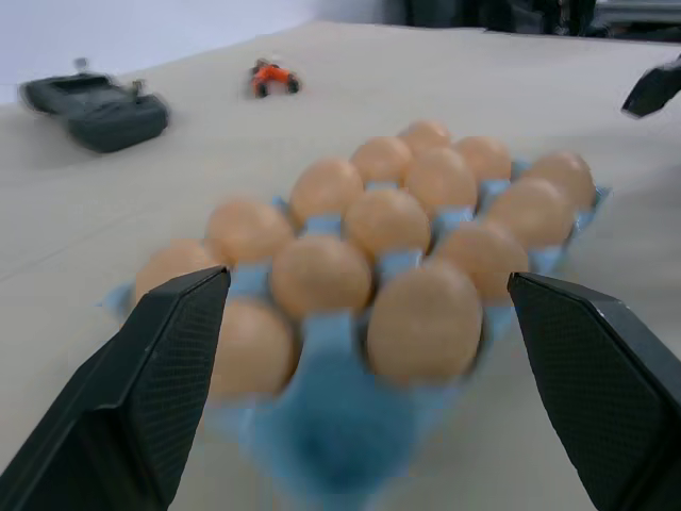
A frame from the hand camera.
In camera coordinates, the point at (232, 204) has a depth of 19.6 cm.
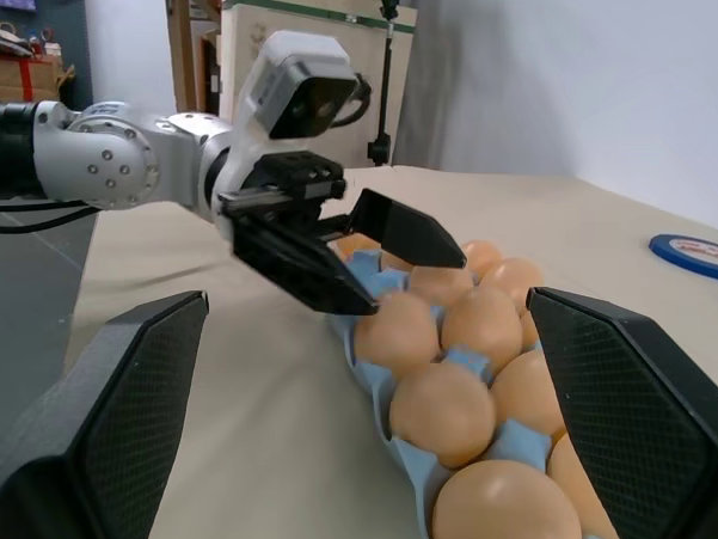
In camera coordinates, the point at (578, 389) has a depth of 8.5 cm.
